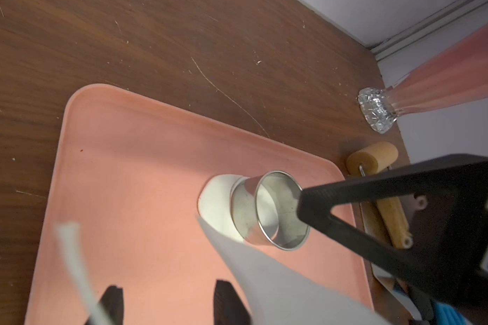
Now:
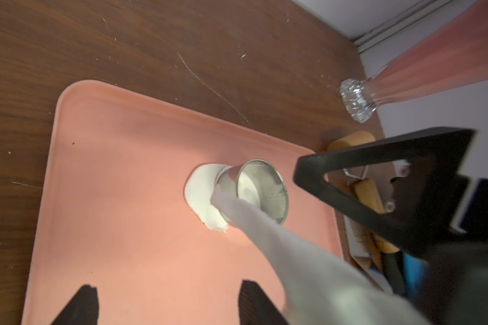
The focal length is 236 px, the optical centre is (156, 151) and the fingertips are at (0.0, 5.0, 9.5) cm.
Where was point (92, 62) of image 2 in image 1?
[103, 66]
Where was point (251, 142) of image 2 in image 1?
[268, 151]
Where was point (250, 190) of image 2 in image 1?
[268, 204]
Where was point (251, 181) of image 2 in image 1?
[268, 194]
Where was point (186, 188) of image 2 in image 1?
[199, 200]
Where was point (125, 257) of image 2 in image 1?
[134, 275]
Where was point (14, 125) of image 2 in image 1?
[20, 130]
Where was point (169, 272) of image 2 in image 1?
[182, 292]
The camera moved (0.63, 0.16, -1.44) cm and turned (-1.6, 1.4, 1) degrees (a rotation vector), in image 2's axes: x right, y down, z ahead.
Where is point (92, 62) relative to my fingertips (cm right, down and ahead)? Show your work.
Match in image 1: (103, 66)
Lens distortion: small
Corrected for the turn = (103, 66) rotated by (1.6, -1.4, -1) degrees = (95, 59)
Parallax in x = 95 − 92 = 3 px, too small to triangulate
Depth ≈ 23.8 cm
Right of the camera ≈ -6.5 cm
Down from the camera ≈ -8.4 cm
From the fingertips = (right, down, depth) − fingertips = (-6.5, -8.4, 23.8) − (0.0, 5.0, 9.5) = (-6.5, -13.4, 14.3) cm
If I closed now, would that point be between the fingertips? no
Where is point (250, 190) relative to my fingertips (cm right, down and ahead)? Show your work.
Match in image 1: (268, 204)
Lens distortion: small
Corrected for the turn = (268, 204) rotated by (1.6, -1.4, -1) degrees = (261, 195)
Parallax in x = 261 − 250 = 11 px
Pixels from centre = 261 − 156 = 105 px
Depth = (focal length × move right − pixels from centre × move ahead) ÷ parallax = (236 × 0.63 − 105 × (-1.44)) ÷ 11 = (148.68 − (-151.2)) ÷ 11 = 299.88 ÷ 11 = 27.3 cm
Right of the camera ≈ 10.9 cm
Down from the camera ≈ 4.2 cm
From the fingertips = (right, down, depth) − fingertips = (10.9, 4.2, 27.3) − (0.0, 5.0, 9.5) = (10.9, -0.8, 17.8) cm
If I closed now, would that point be between the fingertips? no
